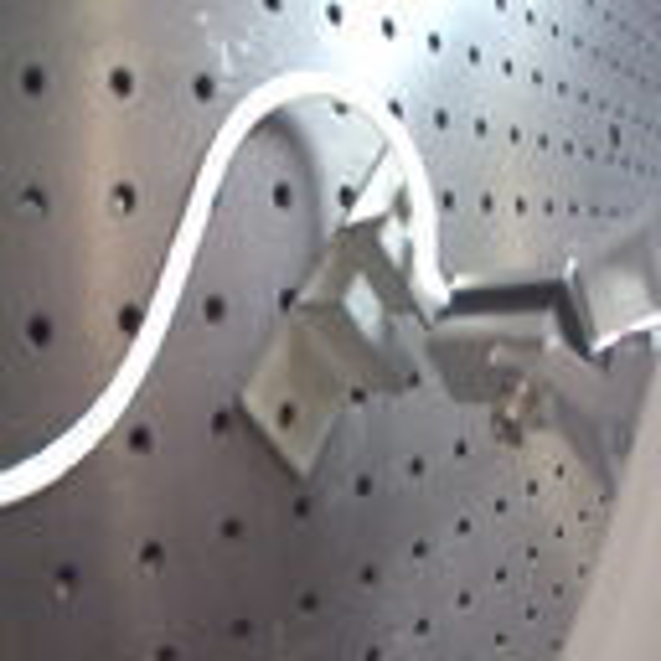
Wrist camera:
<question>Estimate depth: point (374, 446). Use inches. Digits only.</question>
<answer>7</answer>
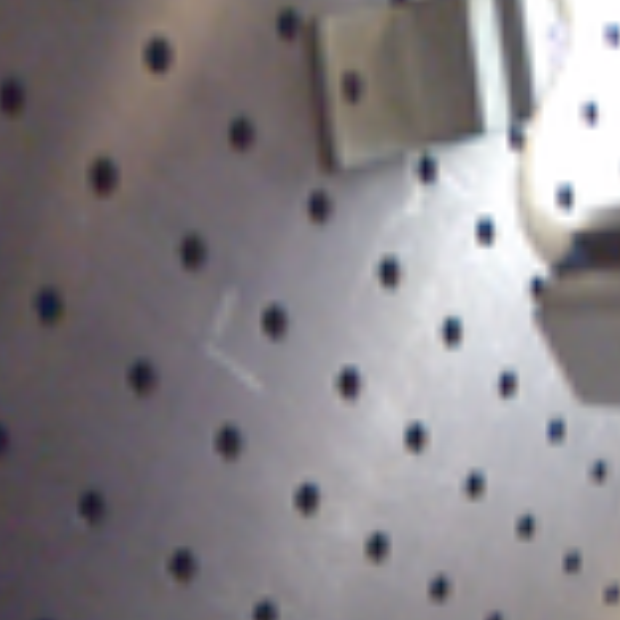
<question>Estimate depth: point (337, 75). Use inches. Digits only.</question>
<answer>8</answer>
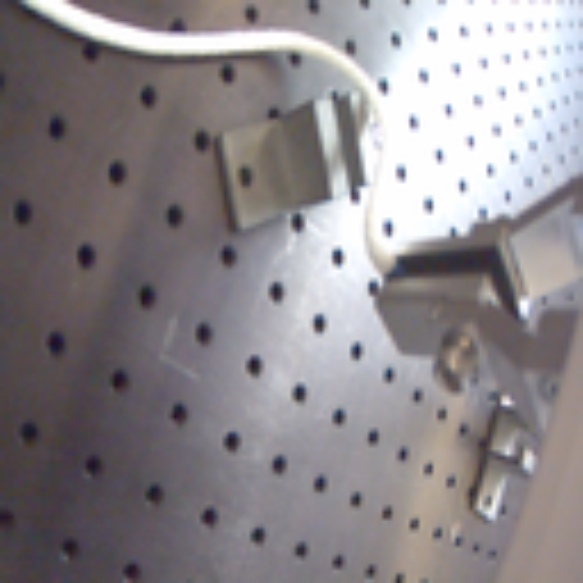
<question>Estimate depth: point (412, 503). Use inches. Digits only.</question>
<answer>10</answer>
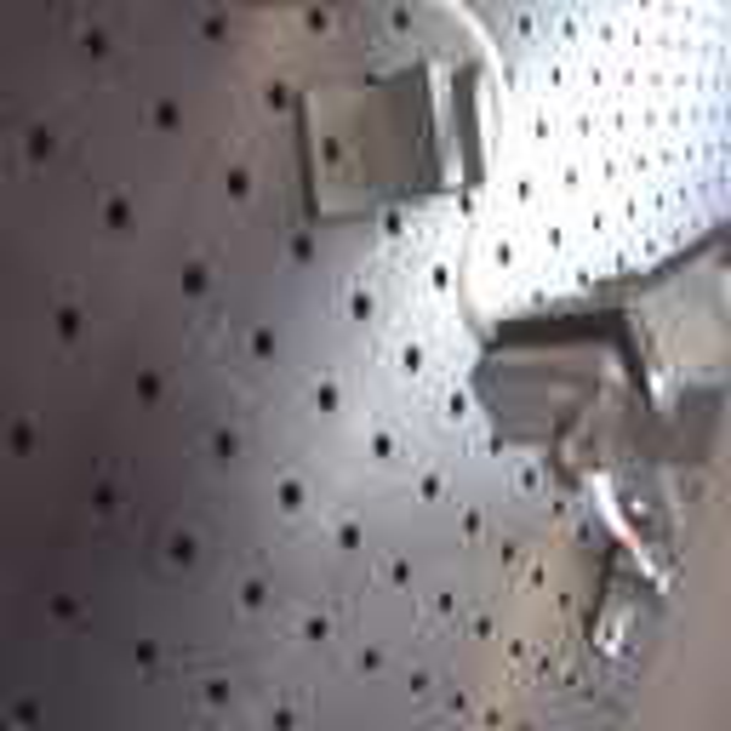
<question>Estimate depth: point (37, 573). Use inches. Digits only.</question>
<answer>5</answer>
